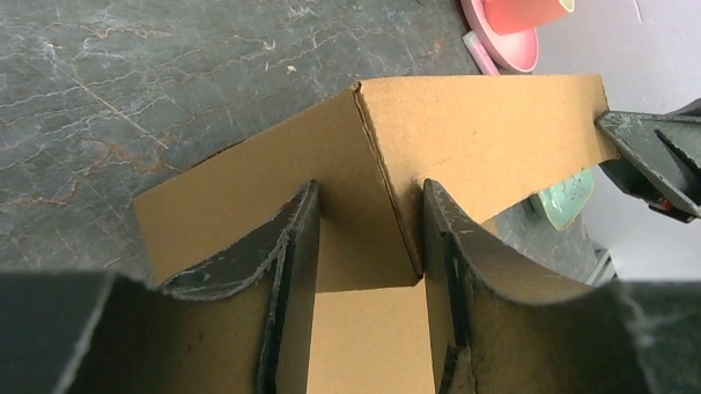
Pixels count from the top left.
Q1. Still short of the box at pixel [497, 139] after the jaws advance 0.08 metres straight ahead?
A1. nope

Q2. which way to nudge the arm for the box at pixel [497, 139], left or right
A2. right

